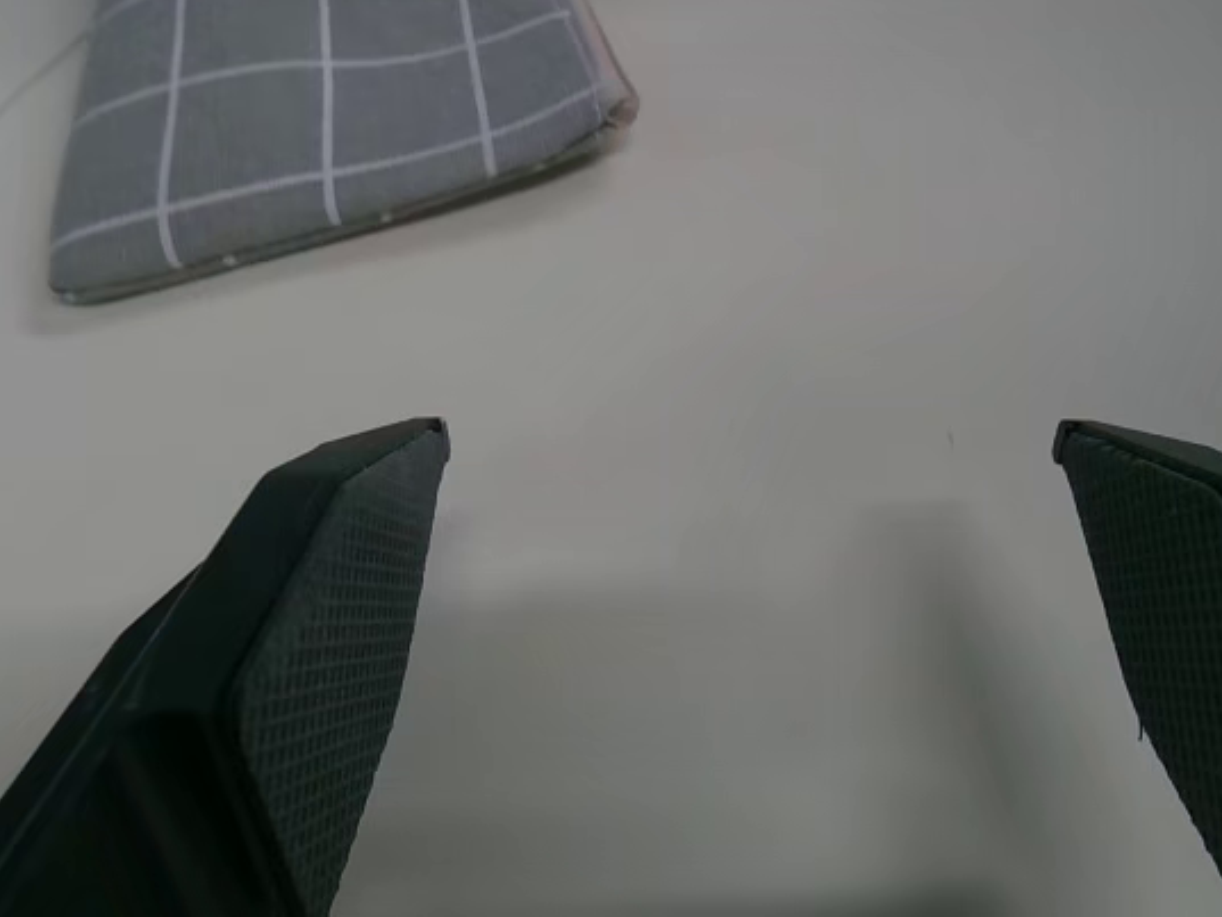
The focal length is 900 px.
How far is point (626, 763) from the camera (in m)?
0.11
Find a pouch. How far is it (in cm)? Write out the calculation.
Location: (331, 30)
Endpoints: (85, 64), (620, 64)
Apparent size = 620 − 85 = 535 px
Actual size ≈ 12.9 cm
Distance from the camera = focal length × actual size ÷ apparent size = 900 × 12.9 ÷ 535 = 21.7 cm
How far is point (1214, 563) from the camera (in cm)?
7.3
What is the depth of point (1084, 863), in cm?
9.6
